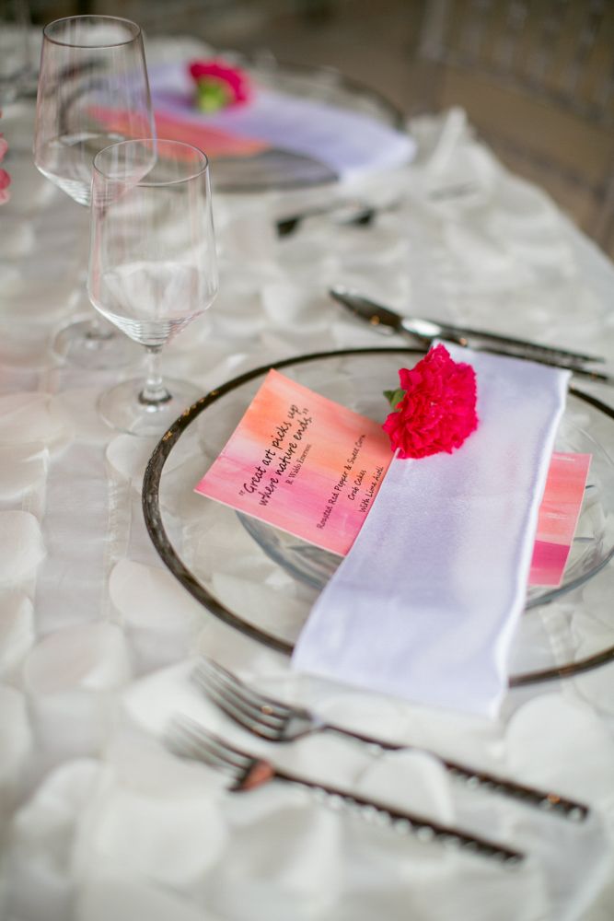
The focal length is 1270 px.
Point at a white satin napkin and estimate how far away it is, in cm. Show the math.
Pixel: (445, 555)
Endpoints: (378, 691), (538, 365)
Apparent size = sqrt((538 - 378)^2 + (691 - 365)^2) = 363 px
Real size: about 18.0 cm
Distance from the camera = focal length * real size / apparent size = 1270 * 18.0 / 363 = 63.0 cm
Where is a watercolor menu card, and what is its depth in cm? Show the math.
Pixel: (348, 472)
Endpoints: (224, 448), (574, 522)
Apparent size = sqrt((574 - 224)^2 + (522 - 448)^2) = 358 px
Real size: about 19.2 cm
Distance from the camera = focal length * real size / apparent size = 1270 * 19.2 / 358 = 68.1 cm
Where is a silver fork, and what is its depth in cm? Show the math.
Pixel: (307, 722)
Endpoints: (194, 681), (586, 813)
Apparent size = sqrt((586 - 194)^2 + (813 - 681)^2) = 414 px
Real size: about 18.9 cm
Distance from the camera = focal length * real size / apparent size = 1270 * 18.9 / 414 = 58.0 cm
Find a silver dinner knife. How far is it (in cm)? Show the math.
Pixel: (464, 334)
Endpoints: (331, 296), (613, 378)
Apparent size = sqrt((613 - 331)^2 + (378 - 296)^2) = 294 px
Real size: about 19.3 cm
Distance from the camera = focal length * real size / apparent size = 1270 * 19.3 / 294 = 83.4 cm
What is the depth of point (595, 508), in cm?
67.1
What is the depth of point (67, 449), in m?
0.723
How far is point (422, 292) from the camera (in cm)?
90.5
